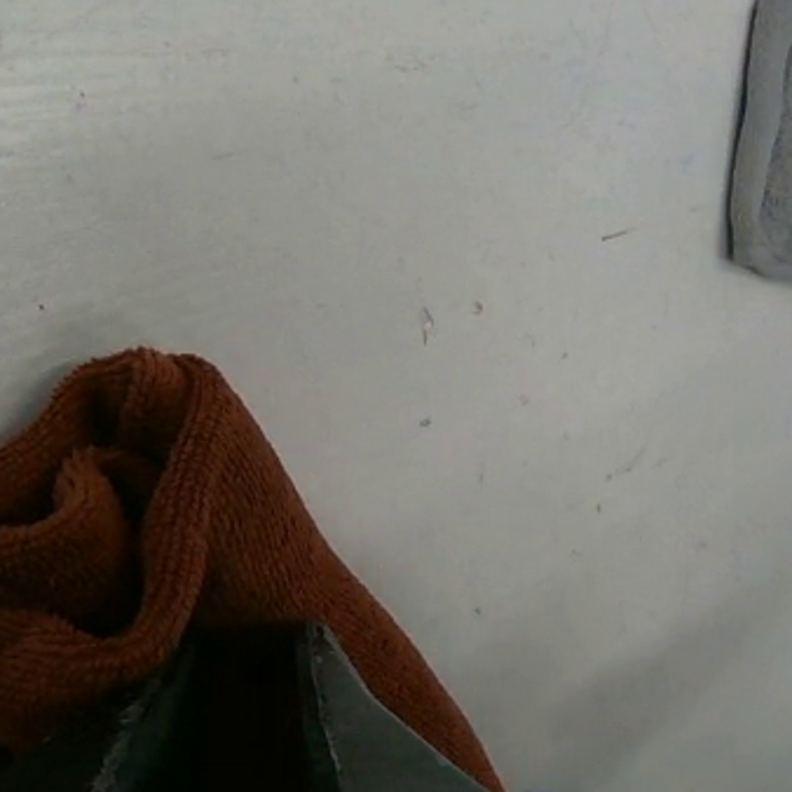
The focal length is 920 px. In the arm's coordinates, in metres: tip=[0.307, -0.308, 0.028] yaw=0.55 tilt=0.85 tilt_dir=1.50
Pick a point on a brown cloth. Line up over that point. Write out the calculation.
Brown cloth: at (139, 514)
Where the gripper would land: (248, 636)
Gap right in the picture: about -0.021 m
Gap up in the picture: about 0.023 m
Picture right, in the arm's axes = (cos(yaw), sin(yaw)) = (cos(0.55), sin(0.55)) = (0.853, 0.523)
Picture up, in the arm's axes = (-sin(yaw), cos(yaw)) = (-0.523, 0.853)
Move = gap right * picture right + gap up * picture up = -0.021 * (0.853, 0.523) + 0.023 * (-0.523, 0.853) = (-0.030, 0.009) m
New position = tip + move = (0.307, -0.308) + (-0.030, 0.009) = (0.277, -0.299) m
Distance to move = sqrt((-0.030)^2 + 0.009^2) = 0.031 m
Already lined up (within 0.02 m)? 0.031 >= 0.02, so no
